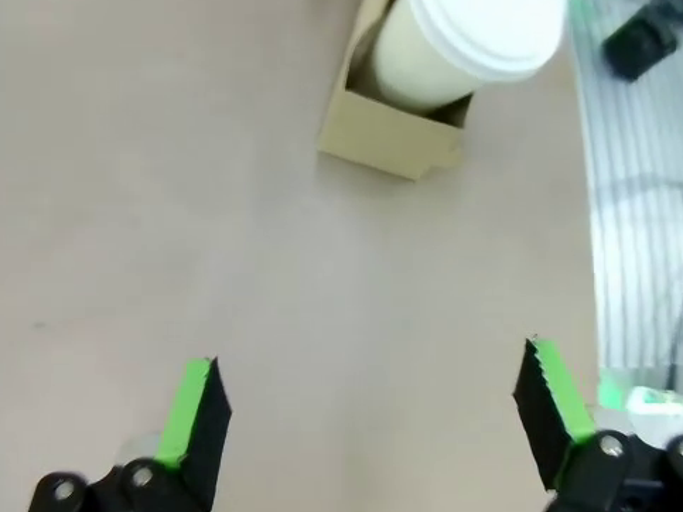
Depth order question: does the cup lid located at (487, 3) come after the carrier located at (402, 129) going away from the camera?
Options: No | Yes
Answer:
No
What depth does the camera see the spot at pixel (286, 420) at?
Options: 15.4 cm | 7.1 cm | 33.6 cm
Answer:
33.6 cm
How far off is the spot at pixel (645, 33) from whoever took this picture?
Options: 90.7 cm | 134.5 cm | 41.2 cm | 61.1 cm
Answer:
61.1 cm
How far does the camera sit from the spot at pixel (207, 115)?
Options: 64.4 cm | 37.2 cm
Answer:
37.2 cm
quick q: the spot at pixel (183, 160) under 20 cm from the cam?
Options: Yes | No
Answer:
No
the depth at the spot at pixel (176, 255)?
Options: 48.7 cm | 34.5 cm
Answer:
34.5 cm
